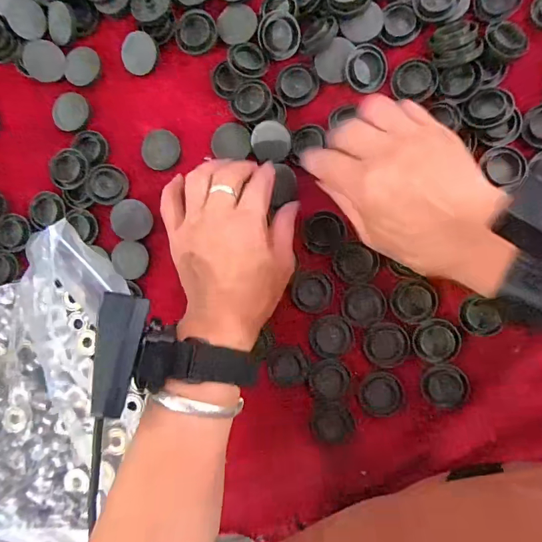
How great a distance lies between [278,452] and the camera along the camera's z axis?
0.328m

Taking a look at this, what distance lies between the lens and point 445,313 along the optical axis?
30.5cm

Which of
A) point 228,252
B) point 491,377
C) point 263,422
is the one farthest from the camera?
point 263,422

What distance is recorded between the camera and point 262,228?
0.879 feet

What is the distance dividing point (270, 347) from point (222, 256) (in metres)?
0.101

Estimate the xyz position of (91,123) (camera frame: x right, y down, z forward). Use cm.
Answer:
(-15.1, -12.4, 34.9)

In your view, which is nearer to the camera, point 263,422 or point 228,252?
point 228,252

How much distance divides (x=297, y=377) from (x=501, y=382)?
14.7cm

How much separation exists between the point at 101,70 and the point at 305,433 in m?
0.342

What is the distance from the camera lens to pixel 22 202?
358 mm

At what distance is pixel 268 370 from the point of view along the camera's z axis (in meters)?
0.329

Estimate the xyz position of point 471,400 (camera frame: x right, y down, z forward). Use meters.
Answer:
(0.145, 0.094, 0.301)

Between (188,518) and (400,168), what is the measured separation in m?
0.219

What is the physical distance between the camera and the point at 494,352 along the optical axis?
11.74 inches

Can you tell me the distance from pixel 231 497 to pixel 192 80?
0.337 m

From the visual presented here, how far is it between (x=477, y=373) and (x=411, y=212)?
0.504 feet

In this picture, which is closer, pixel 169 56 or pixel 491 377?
pixel 491 377

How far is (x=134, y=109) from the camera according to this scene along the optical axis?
0.344 m

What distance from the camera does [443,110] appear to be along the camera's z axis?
30.8 centimetres

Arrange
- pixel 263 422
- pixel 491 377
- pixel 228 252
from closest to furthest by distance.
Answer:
pixel 228 252
pixel 491 377
pixel 263 422

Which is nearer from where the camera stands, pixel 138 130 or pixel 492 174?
pixel 492 174

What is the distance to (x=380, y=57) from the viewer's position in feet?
1.025

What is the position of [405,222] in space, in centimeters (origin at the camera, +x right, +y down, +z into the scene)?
(7.1, -2.6, 22.1)
